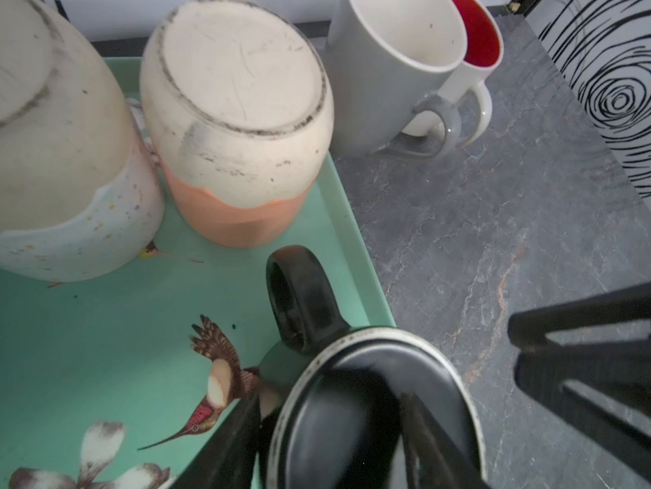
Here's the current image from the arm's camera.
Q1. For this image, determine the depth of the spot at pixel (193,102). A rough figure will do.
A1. Approx. 0.10 meters.

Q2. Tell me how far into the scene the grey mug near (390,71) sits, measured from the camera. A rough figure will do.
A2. Approx. 0.15 meters.

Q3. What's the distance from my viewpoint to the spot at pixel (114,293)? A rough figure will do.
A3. Approx. 0.16 meters.

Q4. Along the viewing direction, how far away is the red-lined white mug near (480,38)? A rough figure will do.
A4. Approx. 0.23 meters.

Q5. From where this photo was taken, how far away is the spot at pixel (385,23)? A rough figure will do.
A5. Approx. 0.19 meters.

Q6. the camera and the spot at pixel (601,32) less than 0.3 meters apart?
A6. No.

